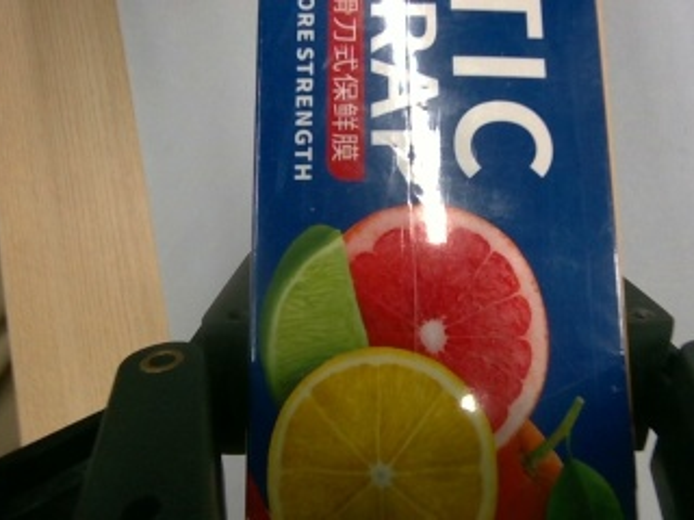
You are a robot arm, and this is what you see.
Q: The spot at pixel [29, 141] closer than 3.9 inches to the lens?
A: no
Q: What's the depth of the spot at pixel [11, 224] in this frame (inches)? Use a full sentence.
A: The spot at pixel [11, 224] has a depth from the camera of 7.9 inches.
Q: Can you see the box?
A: yes
